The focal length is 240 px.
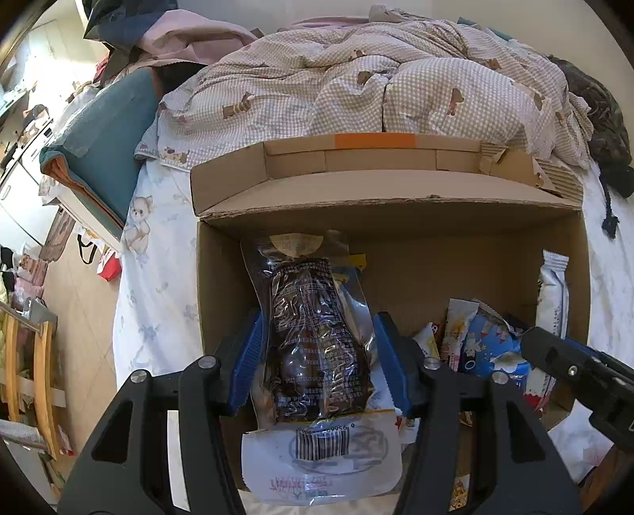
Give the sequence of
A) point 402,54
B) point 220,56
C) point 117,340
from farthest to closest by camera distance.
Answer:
point 220,56
point 402,54
point 117,340

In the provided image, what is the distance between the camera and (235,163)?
17.7 cm

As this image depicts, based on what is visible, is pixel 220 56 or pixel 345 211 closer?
pixel 345 211

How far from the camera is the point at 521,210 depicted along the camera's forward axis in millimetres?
120

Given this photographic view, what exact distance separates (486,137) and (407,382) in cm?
35.7

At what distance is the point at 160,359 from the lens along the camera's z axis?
223 millimetres

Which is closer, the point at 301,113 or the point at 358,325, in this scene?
the point at 358,325

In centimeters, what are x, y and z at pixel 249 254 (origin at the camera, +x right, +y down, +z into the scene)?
(-4.3, 0.0, 14.8)

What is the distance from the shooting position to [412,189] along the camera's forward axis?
127 mm

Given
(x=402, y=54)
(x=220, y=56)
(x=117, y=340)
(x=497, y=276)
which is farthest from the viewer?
(x=220, y=56)

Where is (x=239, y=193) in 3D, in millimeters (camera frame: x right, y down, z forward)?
(-59, -45, 171)

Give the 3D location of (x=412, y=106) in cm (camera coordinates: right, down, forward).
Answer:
(14.1, -22.2, 29.9)

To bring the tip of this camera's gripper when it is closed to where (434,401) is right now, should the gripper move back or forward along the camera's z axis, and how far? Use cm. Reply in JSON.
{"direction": "back", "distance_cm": 7.4}

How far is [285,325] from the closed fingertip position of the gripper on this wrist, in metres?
0.019

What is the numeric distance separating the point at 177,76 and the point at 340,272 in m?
0.789

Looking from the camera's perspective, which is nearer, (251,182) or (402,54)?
(251,182)

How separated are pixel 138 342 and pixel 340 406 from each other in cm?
27.5

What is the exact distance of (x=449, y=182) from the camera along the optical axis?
155 millimetres

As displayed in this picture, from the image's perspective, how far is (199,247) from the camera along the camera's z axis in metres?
0.117

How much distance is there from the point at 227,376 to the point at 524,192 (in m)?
0.218

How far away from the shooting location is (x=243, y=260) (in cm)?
16.3

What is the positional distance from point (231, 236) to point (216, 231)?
1.5 cm

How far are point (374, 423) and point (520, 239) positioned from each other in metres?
0.229

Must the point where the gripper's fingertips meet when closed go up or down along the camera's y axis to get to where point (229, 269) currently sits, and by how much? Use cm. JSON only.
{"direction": "up", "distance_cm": 2.5}

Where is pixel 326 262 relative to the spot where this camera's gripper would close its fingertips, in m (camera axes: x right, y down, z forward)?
(0.005, -0.030, 0.011)

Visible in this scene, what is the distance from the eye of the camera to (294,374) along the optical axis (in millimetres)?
122

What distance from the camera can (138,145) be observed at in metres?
0.404
